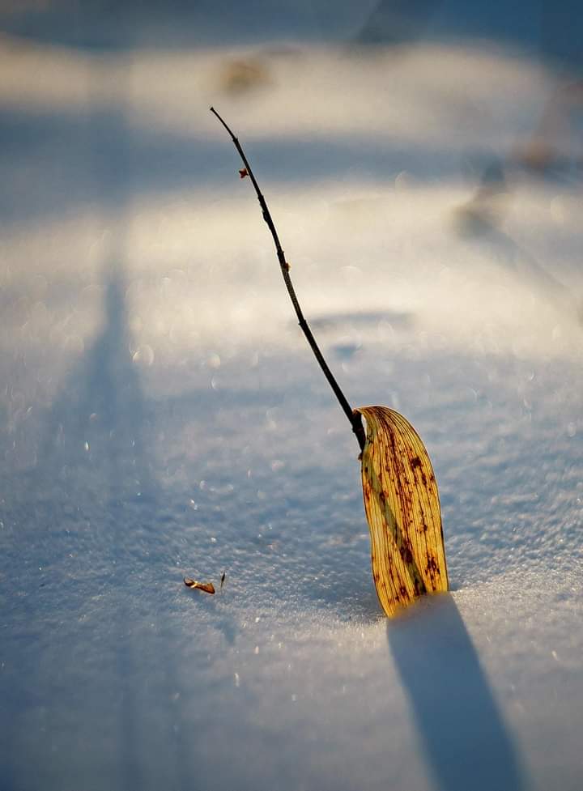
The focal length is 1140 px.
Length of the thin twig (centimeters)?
Based on the photo, the length of the thin twig is estimated at 11.1 cm.
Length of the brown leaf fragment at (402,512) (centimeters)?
Based on the photo, the length of the brown leaf fragment at (402,512) is estimated at 6.0 cm.
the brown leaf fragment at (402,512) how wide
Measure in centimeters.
The brown leaf fragment at (402,512) has a width of 2.2 cm.
